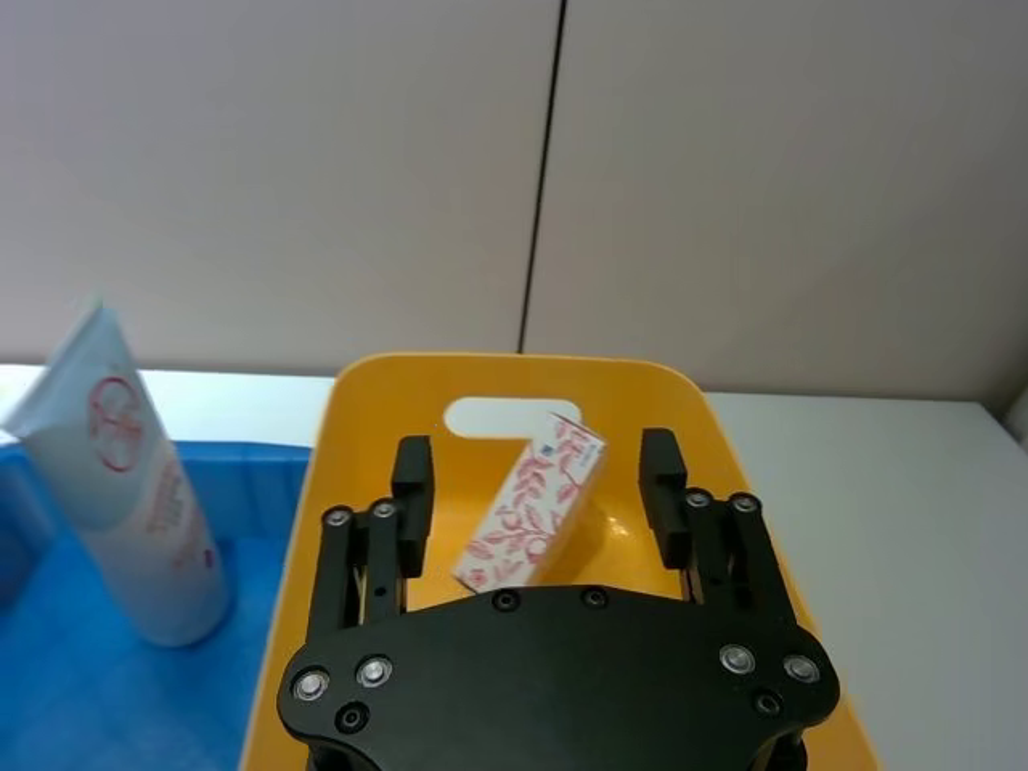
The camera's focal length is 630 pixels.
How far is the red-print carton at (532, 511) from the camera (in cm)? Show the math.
Actual size ≈ 3.9 cm
Opposite edges: (499, 492), (566, 530)
Size in pixels = sqrt((566 - 499)^2 + (530 - 492)^2) = 77 px
Distance from the camera = focal length * actual size / size in pixels = 630 * 3.9 / 77 = 31.9 cm
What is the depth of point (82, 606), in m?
0.330
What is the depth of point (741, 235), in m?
0.459
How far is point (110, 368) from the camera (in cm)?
24.3
